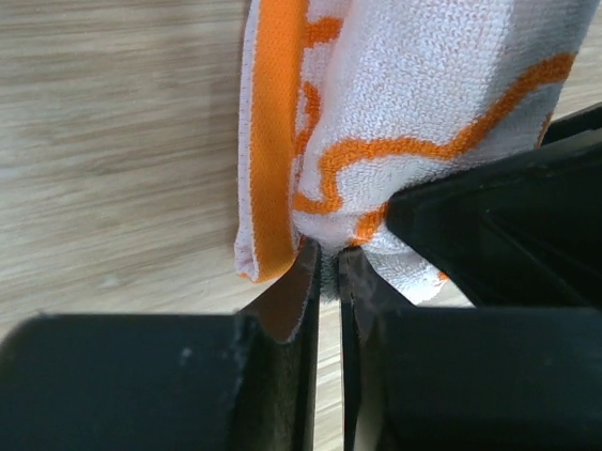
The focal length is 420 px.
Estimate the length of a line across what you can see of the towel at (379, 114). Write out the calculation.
Real span ≈ 9.0 cm
Edge pixels: (239, 109), (548, 121)
Apparent span = √((548 − 239)² + (121 − 109)²) = 309 px
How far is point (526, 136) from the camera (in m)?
0.115
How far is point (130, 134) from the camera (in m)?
0.125
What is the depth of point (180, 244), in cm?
14.5
